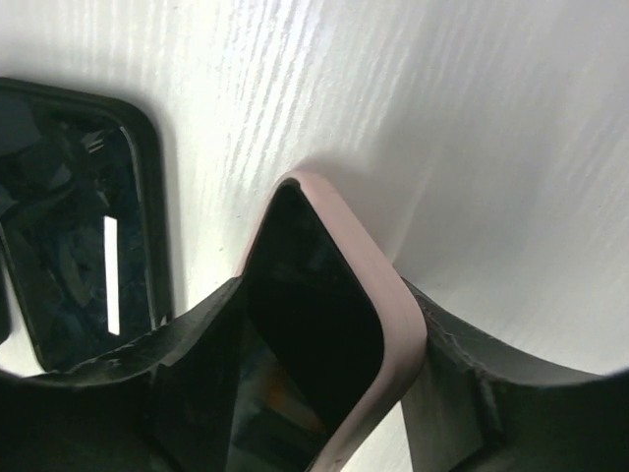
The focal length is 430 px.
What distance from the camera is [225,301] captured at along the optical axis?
117mm

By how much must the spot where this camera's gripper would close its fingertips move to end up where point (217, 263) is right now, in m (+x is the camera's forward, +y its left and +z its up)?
(0.019, 0.039, 0.007)

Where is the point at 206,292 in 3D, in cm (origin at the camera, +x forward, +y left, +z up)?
(17.8, 4.5, -2.4)

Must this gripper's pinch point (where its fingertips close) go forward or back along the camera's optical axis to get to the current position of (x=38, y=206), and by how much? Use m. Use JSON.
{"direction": "forward", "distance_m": 0.020}

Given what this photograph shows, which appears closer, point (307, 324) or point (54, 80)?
point (307, 324)

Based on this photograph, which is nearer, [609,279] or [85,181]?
[609,279]

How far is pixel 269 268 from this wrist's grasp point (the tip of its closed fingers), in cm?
2.0

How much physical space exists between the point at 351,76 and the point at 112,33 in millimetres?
79

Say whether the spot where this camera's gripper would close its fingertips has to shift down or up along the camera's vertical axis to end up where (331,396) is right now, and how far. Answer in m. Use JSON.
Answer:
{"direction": "down", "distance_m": 0.029}

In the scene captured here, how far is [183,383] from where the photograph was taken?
0.081 metres

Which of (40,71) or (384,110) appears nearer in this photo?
(384,110)

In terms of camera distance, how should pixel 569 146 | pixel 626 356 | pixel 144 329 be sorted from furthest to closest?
pixel 144 329, pixel 626 356, pixel 569 146

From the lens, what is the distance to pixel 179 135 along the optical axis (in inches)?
5.80

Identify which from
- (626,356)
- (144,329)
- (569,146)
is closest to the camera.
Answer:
(569,146)

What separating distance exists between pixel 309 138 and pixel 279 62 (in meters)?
0.024

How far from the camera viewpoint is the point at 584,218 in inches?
4.92

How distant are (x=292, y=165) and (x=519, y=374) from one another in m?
0.097

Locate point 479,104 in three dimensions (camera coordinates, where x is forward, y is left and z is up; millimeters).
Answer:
(119, -46, 37)

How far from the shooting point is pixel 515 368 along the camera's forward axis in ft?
0.228

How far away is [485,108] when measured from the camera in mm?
119

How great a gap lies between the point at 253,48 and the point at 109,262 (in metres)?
0.103

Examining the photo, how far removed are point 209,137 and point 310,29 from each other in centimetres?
4.9

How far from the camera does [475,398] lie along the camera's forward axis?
6.6 centimetres

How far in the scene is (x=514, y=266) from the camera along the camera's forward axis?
13.8 cm

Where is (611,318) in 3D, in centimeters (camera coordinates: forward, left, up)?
(13.7, -9.8, -2.7)

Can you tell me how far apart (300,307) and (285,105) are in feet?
0.206

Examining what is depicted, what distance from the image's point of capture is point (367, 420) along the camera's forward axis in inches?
4.20
